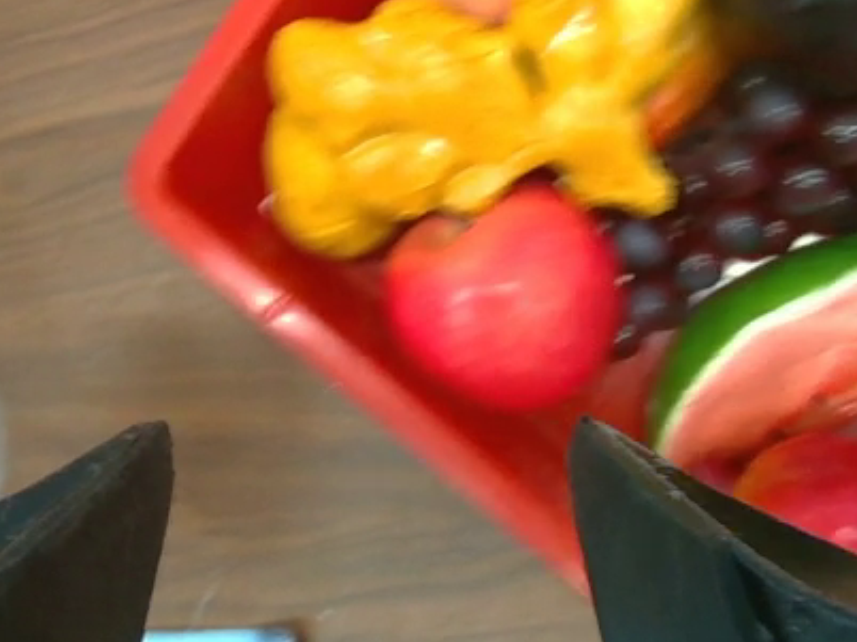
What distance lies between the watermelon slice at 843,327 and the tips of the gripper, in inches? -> 8 inches in a straight line.
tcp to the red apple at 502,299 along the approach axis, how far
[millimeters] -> Estimated 93 millimeters.
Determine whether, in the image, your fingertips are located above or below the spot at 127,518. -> The fingertips appear above the spot at 127,518 in the image.
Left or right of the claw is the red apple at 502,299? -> Right, judging by the image.
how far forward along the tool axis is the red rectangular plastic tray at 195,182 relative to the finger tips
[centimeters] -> 15 centimeters in the pointing direction.
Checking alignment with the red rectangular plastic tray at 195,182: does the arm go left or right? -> My answer: left.
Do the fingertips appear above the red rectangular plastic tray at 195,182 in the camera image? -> No.
